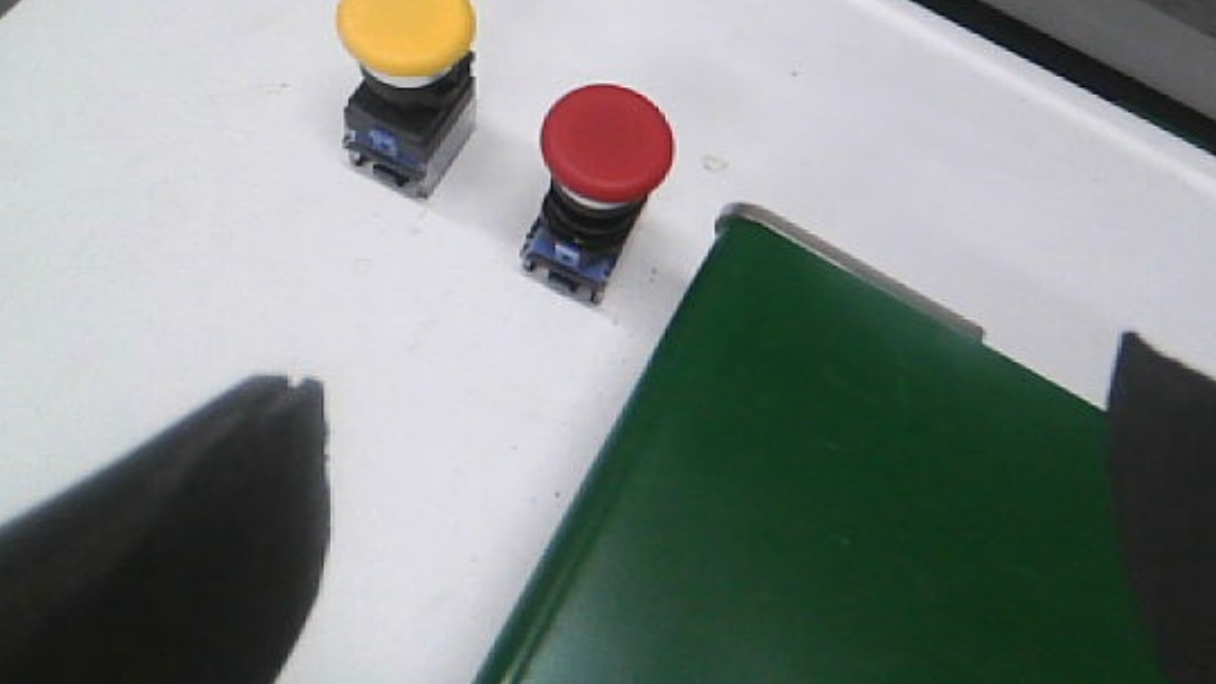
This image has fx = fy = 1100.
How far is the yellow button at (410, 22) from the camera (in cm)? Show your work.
Physical size: about 3.7 cm
Edges: (338, 22), (475, 22)
Size in pixels = 475 - 338 = 137 px
Distance from the camera = focal length * physical size / size in pixels = 1100 * 3.7 / 137 = 29.7 cm
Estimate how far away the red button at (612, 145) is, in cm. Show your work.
Physical size: about 3.7 cm
Edges: (542, 145), (673, 145)
Size in pixels = 673 - 542 = 131 px
Distance from the camera = focal length * physical size / size in pixels = 1100 * 3.7 / 131 = 31.1 cm
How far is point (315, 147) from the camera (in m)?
0.369
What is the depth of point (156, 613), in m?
0.071
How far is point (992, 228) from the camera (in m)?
0.411
